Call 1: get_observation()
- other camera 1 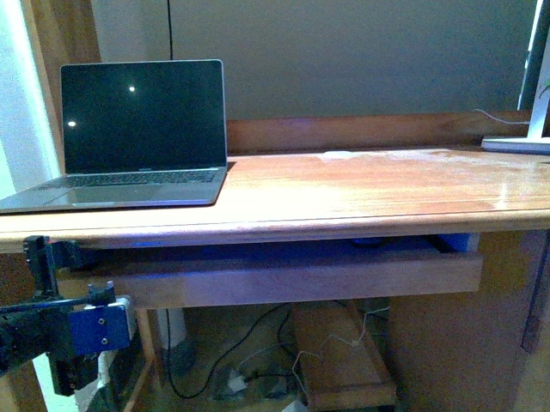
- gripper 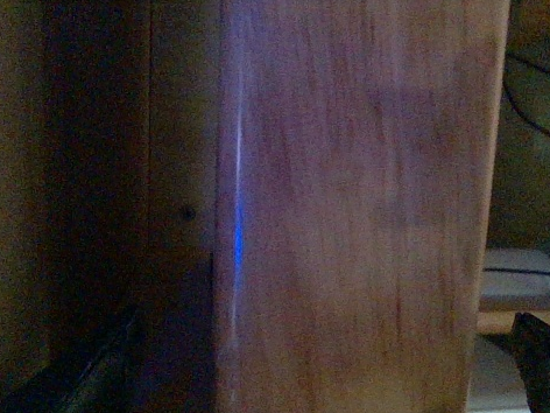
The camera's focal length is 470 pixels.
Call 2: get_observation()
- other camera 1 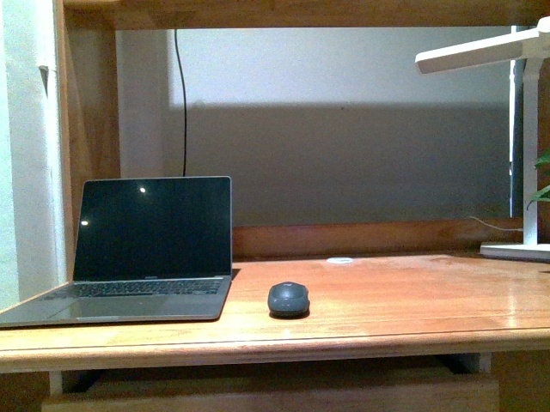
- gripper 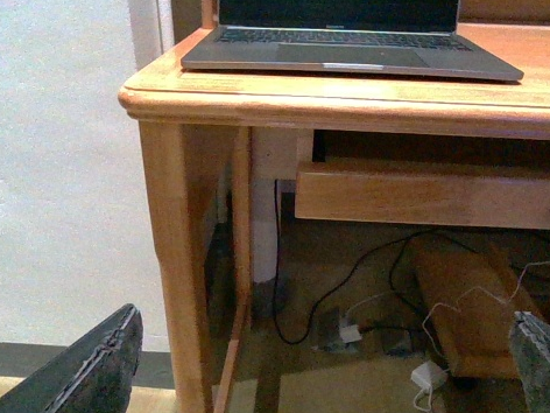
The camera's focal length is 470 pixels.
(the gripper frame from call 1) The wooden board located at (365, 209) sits 80 mm from the camera.
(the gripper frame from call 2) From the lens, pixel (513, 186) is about 387 mm away.
